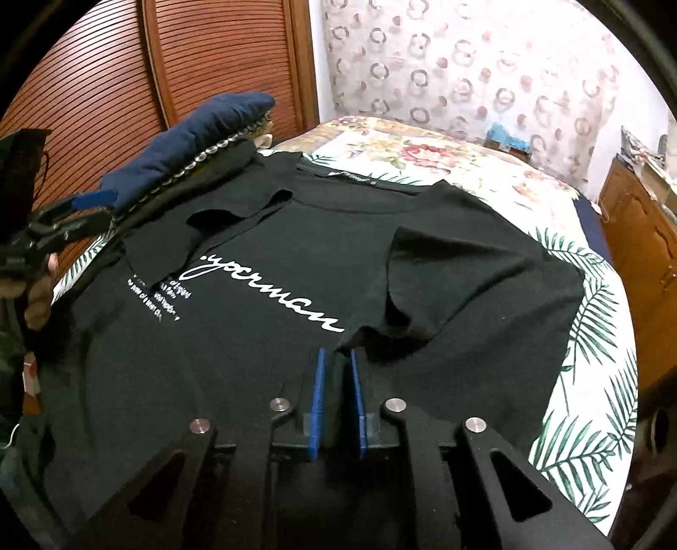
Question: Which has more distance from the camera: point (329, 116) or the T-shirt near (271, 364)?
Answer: point (329, 116)

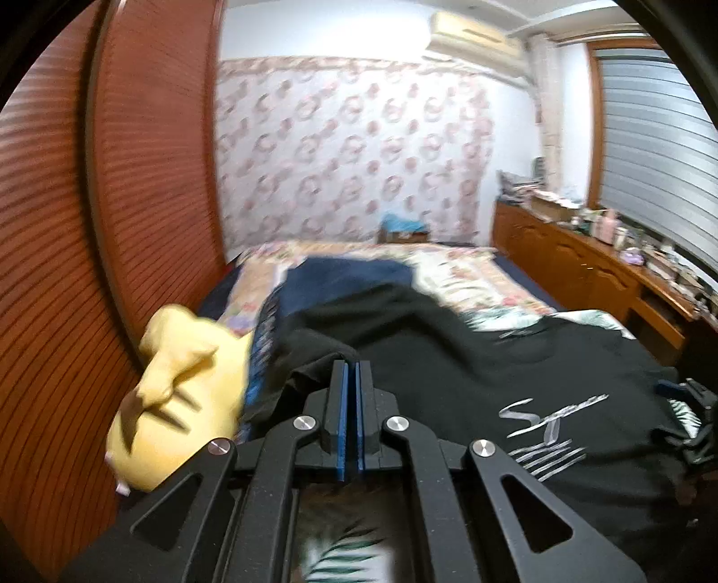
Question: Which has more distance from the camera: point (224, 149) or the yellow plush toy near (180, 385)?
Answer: point (224, 149)

